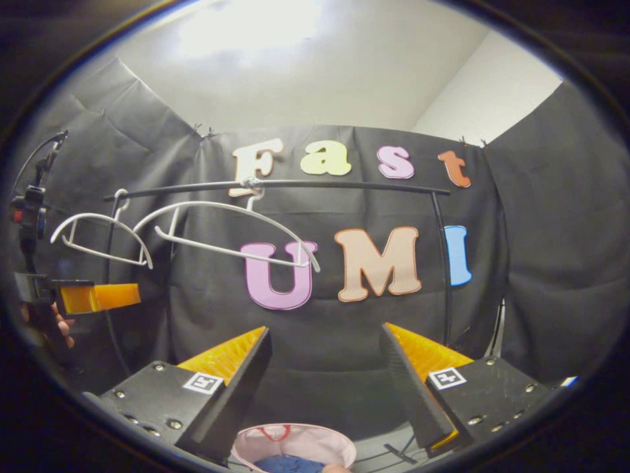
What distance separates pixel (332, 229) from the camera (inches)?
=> 32.6 in
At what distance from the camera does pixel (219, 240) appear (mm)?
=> 829 mm
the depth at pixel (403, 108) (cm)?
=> 181.5 cm
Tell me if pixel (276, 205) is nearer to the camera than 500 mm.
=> No
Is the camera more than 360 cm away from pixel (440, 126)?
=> No
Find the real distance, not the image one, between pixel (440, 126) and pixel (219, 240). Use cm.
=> 225.1 cm
